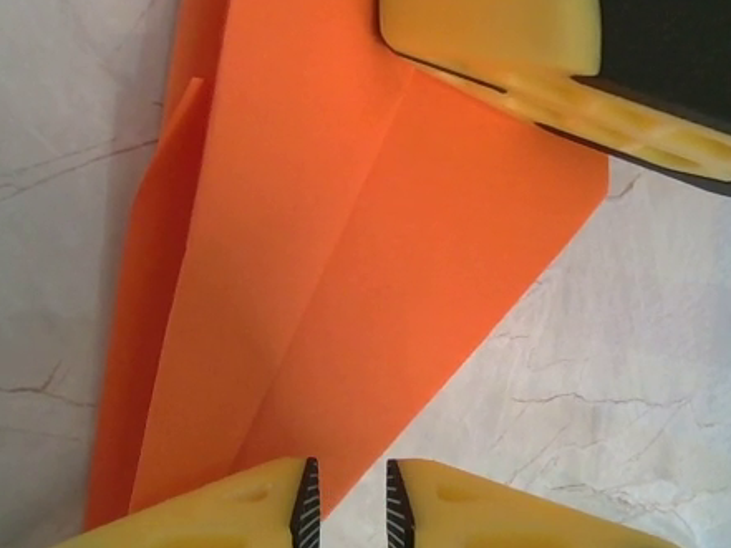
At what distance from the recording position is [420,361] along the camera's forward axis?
12.6cm

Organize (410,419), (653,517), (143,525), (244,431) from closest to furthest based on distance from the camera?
1. (143,525)
2. (244,431)
3. (410,419)
4. (653,517)

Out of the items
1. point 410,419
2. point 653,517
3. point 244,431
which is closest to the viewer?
point 244,431

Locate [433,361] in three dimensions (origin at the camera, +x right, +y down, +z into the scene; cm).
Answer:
(1.3, 1.7, 12.9)

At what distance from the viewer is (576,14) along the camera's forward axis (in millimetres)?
78

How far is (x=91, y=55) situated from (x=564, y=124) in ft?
0.257

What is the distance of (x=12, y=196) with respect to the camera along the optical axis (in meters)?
0.073

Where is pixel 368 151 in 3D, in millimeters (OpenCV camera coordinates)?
(1, -21, 110)

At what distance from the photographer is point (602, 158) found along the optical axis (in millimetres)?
162

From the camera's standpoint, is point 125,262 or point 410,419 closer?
point 125,262

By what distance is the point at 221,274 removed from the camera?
9.4 cm

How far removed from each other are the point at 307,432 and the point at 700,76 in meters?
0.077

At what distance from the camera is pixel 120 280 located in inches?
3.29

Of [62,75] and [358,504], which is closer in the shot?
[62,75]

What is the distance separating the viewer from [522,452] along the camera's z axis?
0.508 ft

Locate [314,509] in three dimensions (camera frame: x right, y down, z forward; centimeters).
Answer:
(-0.7, 3.3, 9.2)

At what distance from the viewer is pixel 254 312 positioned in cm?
9.9

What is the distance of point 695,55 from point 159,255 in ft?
0.233

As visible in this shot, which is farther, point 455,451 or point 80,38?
point 455,451

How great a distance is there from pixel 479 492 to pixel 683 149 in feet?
0.197

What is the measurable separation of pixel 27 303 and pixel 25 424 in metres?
0.015

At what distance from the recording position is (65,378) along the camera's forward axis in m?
0.080
